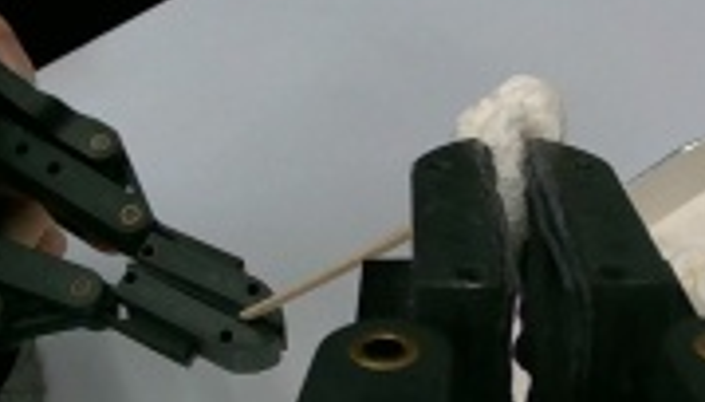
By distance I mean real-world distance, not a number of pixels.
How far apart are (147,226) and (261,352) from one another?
42mm

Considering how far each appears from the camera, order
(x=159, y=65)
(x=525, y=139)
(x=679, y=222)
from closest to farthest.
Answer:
(x=525, y=139) < (x=679, y=222) < (x=159, y=65)

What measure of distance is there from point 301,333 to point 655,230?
0.437 feet

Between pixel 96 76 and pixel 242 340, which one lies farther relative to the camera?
pixel 96 76

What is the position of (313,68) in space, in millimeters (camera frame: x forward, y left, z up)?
(433, 19, 67)

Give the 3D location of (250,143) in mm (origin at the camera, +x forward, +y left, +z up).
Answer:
(412, 48, 27)

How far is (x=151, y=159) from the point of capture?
0.435 metres

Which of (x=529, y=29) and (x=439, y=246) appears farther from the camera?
(x=529, y=29)

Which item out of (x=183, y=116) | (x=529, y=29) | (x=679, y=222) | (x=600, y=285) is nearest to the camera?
(x=600, y=285)

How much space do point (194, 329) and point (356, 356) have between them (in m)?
0.143

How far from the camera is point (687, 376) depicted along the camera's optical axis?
6.6 centimetres

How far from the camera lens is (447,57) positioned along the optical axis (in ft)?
1.302

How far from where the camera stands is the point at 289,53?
0.451 meters

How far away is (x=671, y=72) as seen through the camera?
334 millimetres

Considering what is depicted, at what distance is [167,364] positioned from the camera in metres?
0.340

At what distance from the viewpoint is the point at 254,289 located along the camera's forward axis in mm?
221

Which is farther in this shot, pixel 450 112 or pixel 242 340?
pixel 450 112

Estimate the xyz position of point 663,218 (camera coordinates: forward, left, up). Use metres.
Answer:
(0.284, -0.106, -0.006)

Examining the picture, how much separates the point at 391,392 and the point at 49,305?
164 millimetres

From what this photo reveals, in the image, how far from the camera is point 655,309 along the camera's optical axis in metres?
0.077

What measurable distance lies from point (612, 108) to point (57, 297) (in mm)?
221

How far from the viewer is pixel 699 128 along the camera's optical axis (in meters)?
0.309

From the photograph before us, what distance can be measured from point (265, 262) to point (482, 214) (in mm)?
269
